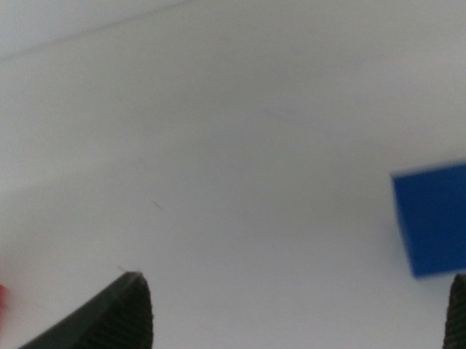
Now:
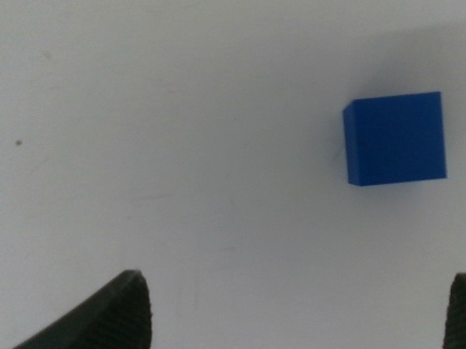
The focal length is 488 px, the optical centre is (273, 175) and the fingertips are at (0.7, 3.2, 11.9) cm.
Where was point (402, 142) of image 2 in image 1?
[444, 204]
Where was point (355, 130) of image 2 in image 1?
[400, 204]
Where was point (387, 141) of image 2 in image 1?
[430, 205]
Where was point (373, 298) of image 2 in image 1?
out of view
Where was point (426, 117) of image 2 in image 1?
[463, 183]
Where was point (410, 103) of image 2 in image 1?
[445, 176]
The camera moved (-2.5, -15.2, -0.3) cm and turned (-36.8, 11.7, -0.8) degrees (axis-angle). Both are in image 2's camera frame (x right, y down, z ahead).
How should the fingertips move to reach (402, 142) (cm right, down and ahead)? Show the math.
In image 1: (444, 204)
Lens distortion: small
Corrected for the turn = (444, 204) rotated by (36.8, -11.7, 0.8) degrees = (358, -137)
Parallax in y = -137 - 142 = -279 px
Pixels from centre = -137 - 175 = -312 px
Depth = (focal length * move down - pixels from centre * move ahead) / parallax = (488 * (-15.2) - (-312) * (-0.3)) / (-279) = (-7417.6 - 93.6) / (-279) = -7511.2 / (-279) = 26.9 cm
Right of the camera = (x - centre x) * depth / focal length = (402 - 273) * 26.9 / 488 = 7.1 cm
Down from the camera = (y - centre y) * depth / focal length = (142 - 175) * 26.9 / 488 = -1.8 cm
From the fingertips = (right, down, depth) - fingertips = (7.1, -1.8, 26.9) - (0.7, 3.2, 11.9) = (6.4, -5.0, 15.0) cm
Between the fingers? no
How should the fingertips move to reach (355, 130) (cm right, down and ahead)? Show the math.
In image 1: (400, 204)
Lens distortion: small
Corrected for the turn = (400, 204) rotated by (36.8, -11.7, 0.8) degrees = (310, -141)
Parallax in y = -141 - 130 = -271 px
Pixels from centre = -141 - 175 = -316 px
Depth = (focal length * move down - pixels from centre * move ahead) / parallax = (488 * (-15.2) - (-316) * (-0.3)) / (-271) = (-7417.6 - 94.8) / (-271) = -7512.4 / (-271) = 27.7 cm
Right of the camera = (x - centre x) * depth / focal length = (355 - 273) * 27.7 / 488 = 4.7 cm
Down from the camera = (y - centre y) * depth / focal length = (130 - 175) * 27.7 / 488 = -2.6 cm
From the fingertips = (right, down, depth) - fingertips = (4.7, -2.6, 27.7) - (0.7, 3.2, 11.9) = (4.0, -5.8, 15.8) cm
Between the fingers? no
